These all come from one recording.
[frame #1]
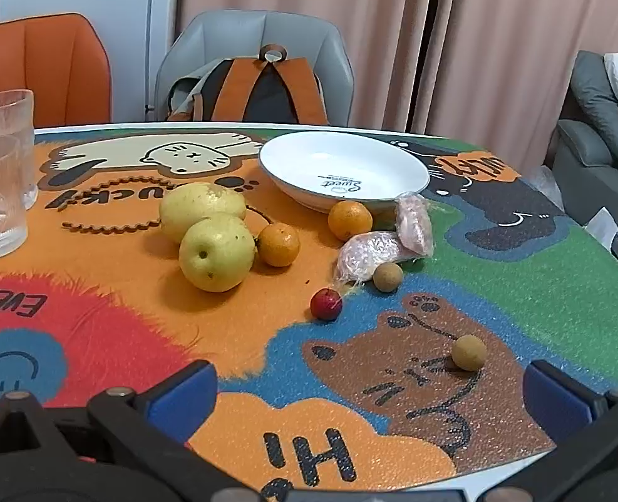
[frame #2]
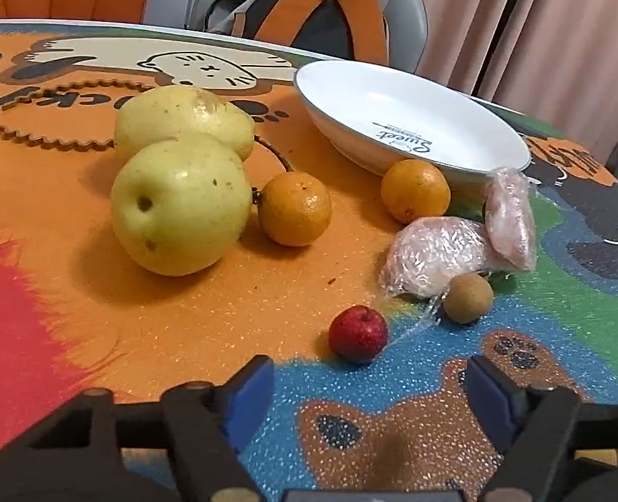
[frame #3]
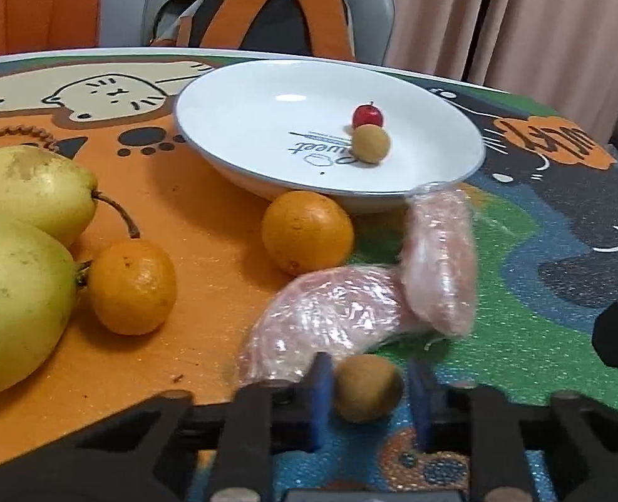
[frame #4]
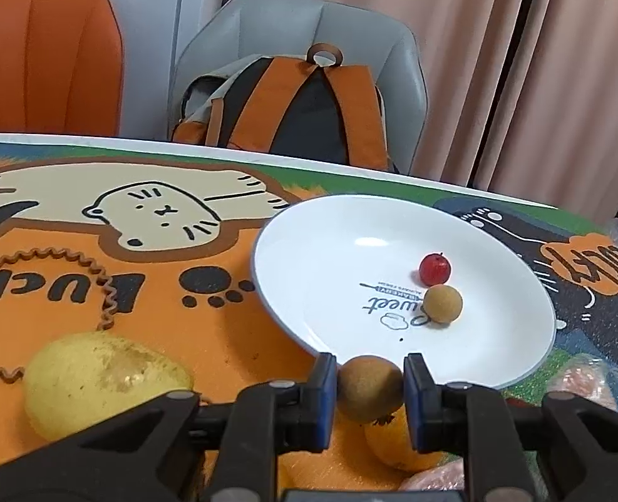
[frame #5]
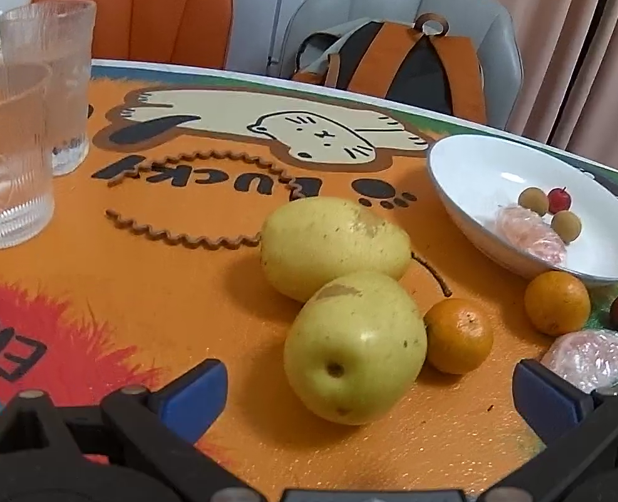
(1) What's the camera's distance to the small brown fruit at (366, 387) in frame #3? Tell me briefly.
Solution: Roughly 15 centimetres.
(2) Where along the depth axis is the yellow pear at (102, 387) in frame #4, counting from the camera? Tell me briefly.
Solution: About 17 centimetres from the camera.
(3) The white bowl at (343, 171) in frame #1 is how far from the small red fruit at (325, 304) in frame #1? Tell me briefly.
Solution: approx 29 centimetres
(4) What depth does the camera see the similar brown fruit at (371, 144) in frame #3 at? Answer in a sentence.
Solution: The depth is 31 centimetres.
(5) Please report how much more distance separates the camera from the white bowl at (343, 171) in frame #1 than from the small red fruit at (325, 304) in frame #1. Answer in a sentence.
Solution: Depth difference is 24 centimetres.
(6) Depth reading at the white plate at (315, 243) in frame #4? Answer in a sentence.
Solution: The depth is 34 centimetres.
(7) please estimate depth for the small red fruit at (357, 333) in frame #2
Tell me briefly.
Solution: Around 19 centimetres.
